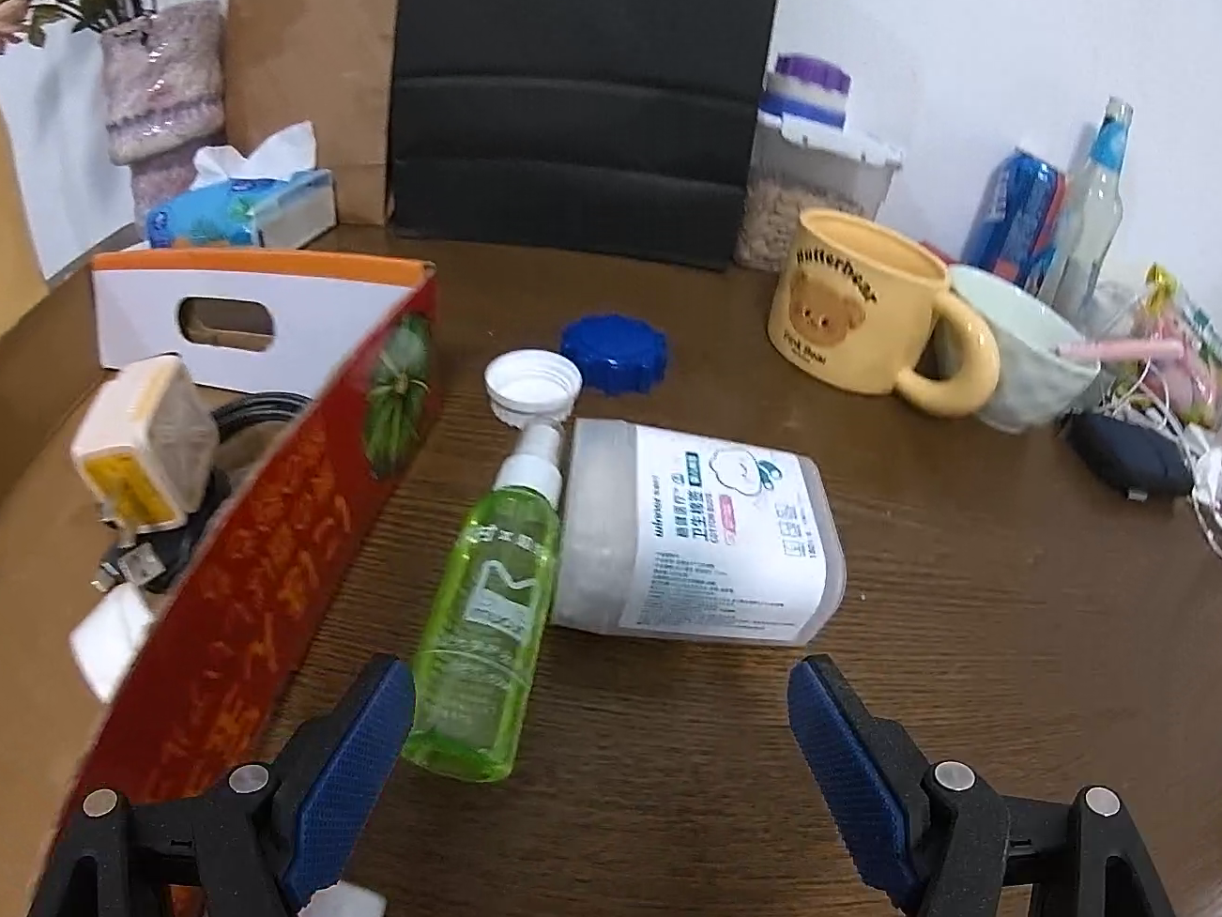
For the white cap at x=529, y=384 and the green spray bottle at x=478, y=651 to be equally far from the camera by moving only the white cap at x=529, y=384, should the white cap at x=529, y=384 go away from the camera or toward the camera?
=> toward the camera
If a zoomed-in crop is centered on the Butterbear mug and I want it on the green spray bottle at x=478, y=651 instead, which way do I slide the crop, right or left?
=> left
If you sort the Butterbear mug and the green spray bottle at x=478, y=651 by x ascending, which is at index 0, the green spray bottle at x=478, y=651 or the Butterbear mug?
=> the green spray bottle
